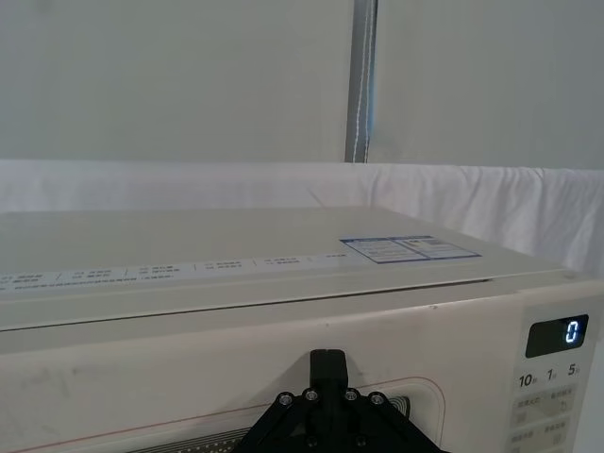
Question: Point (188, 176) vs point (49, 287): how much deeper into the scene is the first in m? A rough figure will do.
Answer: 0.27m

Question: Tell me the distance from the camera to point (186, 178). Use m. A rough figure will do.
Answer: 0.46m

Question: which one is more distant point (545, 44) or point (260, 306)
Answer: point (545, 44)

Question: Tell me the distance from the camera to point (132, 20). Use m. A rough figure will do.
Answer: 0.63m

Question: What distance is point (513, 83) from the camera at in m? A rough figure will do.
Answer: 0.87m

